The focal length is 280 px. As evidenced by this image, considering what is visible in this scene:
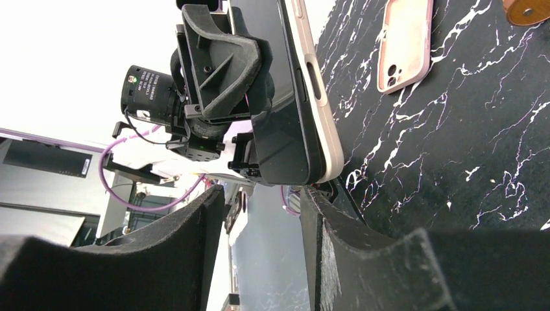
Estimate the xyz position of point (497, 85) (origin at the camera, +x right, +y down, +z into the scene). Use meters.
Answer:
(0.195, -0.064, 0.244)

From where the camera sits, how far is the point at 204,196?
0.406ft

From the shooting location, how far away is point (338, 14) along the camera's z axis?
0.577m

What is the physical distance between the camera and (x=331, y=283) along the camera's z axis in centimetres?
7.0

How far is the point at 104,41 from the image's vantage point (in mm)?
610

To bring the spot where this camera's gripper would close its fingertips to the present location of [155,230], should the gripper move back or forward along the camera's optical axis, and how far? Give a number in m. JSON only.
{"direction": "back", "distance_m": 0.063}

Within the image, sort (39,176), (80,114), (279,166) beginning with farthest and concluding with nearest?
(39,176)
(80,114)
(279,166)

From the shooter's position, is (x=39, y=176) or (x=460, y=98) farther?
(x=39, y=176)

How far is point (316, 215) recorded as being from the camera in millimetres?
98

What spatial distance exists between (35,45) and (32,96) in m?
0.127

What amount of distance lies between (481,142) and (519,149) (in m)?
0.031

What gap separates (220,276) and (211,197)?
3.222 feet

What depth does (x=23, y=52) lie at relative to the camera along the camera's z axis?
23.54 inches

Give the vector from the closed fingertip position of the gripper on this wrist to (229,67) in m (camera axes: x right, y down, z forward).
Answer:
(-0.025, -0.082, 0.051)

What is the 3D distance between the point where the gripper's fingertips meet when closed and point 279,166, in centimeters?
2.7

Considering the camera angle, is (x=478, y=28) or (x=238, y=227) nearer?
(x=478, y=28)

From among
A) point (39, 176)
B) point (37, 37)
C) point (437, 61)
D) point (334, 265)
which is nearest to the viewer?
point (334, 265)

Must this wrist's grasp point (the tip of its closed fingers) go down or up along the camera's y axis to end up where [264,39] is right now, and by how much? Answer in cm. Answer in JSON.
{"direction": "up", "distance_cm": 8.6}

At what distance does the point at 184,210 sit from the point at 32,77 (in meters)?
0.762

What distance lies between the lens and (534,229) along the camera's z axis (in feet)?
0.647

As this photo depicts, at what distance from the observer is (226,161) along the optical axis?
490 mm

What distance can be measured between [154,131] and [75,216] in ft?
10.097

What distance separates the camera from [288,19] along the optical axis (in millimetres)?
136

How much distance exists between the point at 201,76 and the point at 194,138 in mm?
141

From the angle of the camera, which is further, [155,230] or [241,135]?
[241,135]

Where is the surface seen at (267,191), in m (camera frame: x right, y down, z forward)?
(-0.021, 0.087, 0.740)

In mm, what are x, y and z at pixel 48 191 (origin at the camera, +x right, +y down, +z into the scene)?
(-2288, 334, 2806)
